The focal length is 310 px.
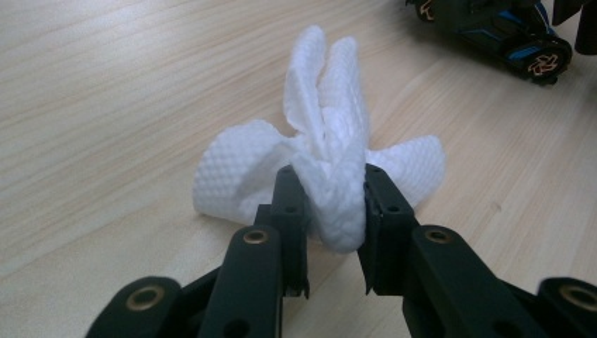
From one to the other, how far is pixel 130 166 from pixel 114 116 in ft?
0.094

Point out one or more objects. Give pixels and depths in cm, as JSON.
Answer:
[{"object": "bunched white wipe", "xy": [320, 151], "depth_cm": 10.5}]

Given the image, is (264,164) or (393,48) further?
(393,48)

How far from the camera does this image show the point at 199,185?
0.329 feet

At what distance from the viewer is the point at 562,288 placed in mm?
58

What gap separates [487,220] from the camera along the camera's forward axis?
0.508ft

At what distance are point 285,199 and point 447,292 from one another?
0.043 m

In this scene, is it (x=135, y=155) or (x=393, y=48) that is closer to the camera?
(x=135, y=155)

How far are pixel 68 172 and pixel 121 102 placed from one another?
4.0cm

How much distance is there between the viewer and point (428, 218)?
0.472 ft

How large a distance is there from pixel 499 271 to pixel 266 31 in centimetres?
18.1

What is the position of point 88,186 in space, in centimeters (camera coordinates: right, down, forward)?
(-8.4, 0.7, 12.1)

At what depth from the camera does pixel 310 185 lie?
8.9 cm

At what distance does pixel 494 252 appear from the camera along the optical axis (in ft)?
0.480

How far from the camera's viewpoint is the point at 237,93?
160 mm

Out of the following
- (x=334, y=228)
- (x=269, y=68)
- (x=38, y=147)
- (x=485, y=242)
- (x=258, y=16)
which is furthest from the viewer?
(x=258, y=16)

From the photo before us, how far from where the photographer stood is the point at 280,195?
0.275ft

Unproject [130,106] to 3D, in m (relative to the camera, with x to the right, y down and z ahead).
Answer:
(-0.080, -0.030, 0.143)
